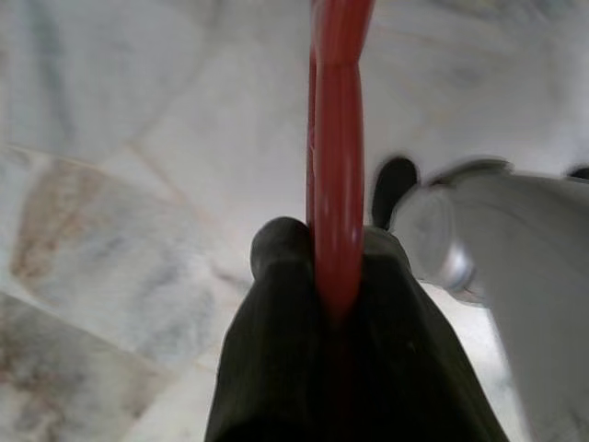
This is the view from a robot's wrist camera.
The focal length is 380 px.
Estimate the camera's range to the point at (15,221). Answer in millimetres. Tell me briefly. The point at (15,221) sits 689 mm from the camera.
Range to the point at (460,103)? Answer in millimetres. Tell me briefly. The point at (460,103) is at a depth of 560 mm.
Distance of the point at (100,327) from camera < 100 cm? Yes
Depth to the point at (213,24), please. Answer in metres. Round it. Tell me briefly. The camera sees the point at (213,24) at a depth of 0.57 m.
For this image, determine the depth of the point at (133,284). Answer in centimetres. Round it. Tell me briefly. Measured from the camera, the point at (133,284) is 69 cm away.
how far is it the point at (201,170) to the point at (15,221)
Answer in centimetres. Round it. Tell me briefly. The real-world distance between the point at (201,170) and the point at (15,221) is approximately 38 cm.
